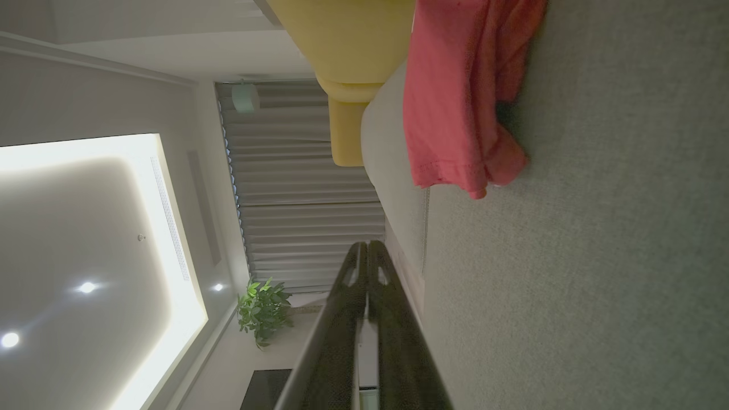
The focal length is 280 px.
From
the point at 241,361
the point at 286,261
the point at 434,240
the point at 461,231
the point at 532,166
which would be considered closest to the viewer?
the point at 532,166

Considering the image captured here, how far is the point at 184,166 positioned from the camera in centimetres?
312.3

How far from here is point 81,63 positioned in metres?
1.806

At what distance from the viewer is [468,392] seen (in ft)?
0.888

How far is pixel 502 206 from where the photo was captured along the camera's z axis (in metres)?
0.204

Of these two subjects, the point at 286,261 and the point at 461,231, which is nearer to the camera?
the point at 461,231

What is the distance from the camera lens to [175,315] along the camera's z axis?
2744mm

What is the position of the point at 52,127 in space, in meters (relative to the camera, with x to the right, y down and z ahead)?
(-2.045, -0.656, 1.721)

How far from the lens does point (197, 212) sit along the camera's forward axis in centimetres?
335.1

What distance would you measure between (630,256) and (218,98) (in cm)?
403.5

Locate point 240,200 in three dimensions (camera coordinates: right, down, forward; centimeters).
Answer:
(-170.3, -36.5, 381.6)

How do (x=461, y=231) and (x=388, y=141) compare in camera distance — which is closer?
(x=461, y=231)

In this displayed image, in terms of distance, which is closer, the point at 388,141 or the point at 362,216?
the point at 388,141

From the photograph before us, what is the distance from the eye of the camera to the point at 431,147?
9.43 inches

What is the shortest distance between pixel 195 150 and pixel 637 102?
3.945 m

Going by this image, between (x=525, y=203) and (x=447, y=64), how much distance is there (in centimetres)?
9.9

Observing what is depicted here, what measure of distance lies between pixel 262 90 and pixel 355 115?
1.466 meters

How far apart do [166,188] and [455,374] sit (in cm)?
310.8

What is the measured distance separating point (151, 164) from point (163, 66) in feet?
2.788

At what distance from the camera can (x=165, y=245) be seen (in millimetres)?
2658

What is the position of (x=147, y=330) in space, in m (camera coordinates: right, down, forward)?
(-1.893, 0.900, 2.389)

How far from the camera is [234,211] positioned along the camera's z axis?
3.788 meters

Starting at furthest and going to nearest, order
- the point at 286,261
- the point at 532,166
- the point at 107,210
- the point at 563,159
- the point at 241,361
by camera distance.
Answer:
the point at 286,261 → the point at 241,361 → the point at 107,210 → the point at 532,166 → the point at 563,159
